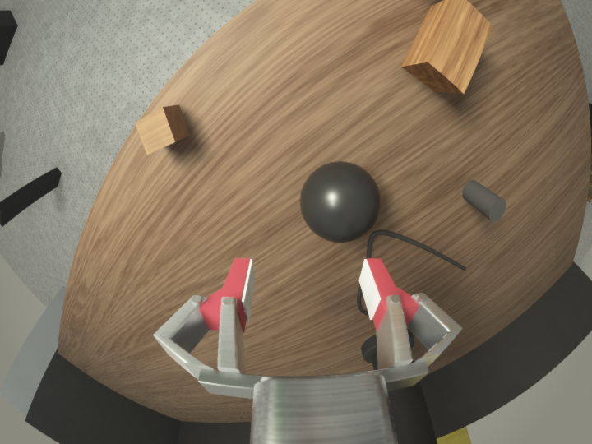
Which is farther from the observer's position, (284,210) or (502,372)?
(502,372)

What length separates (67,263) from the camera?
1454 mm

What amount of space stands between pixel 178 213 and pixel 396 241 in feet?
0.719

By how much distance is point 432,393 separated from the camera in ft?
1.353

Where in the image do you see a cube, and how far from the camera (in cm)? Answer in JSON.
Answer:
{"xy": [162, 128], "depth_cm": 13.6}

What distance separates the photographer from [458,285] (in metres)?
0.270

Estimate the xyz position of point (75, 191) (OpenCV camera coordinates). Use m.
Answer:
(-1.573, -0.220, 1.106)

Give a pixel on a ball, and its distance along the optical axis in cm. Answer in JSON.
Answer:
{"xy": [340, 201], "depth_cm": 13.8}

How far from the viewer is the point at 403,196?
0.199 m

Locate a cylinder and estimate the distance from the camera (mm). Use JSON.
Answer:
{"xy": [484, 201], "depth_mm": 163}

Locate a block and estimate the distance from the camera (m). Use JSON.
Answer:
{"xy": [448, 46], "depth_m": 0.097}

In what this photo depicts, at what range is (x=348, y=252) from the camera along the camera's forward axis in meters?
0.229

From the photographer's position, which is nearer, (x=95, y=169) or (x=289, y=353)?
(x=289, y=353)

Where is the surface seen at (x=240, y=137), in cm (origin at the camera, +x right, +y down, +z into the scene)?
(-4.3, -6.6, 17.0)

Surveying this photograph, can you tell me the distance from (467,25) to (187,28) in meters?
1.185

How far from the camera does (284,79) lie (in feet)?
0.486

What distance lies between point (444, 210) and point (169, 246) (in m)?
0.292

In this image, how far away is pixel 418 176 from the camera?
0.617ft

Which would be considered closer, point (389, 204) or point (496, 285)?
point (389, 204)

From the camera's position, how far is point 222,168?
0.182 metres

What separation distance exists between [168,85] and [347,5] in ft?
0.501
